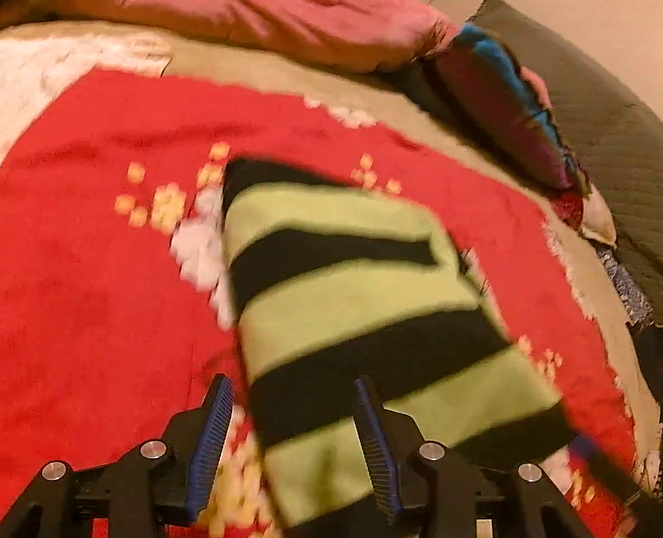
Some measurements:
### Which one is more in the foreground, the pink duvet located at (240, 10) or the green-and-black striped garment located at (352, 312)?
It looks like the green-and-black striped garment is nearer.

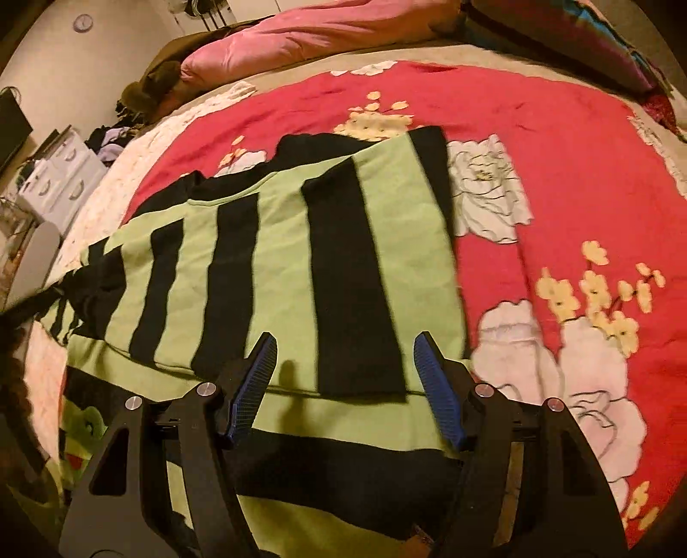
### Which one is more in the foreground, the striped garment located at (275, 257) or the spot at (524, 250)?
It looks like the spot at (524, 250) is nearer.

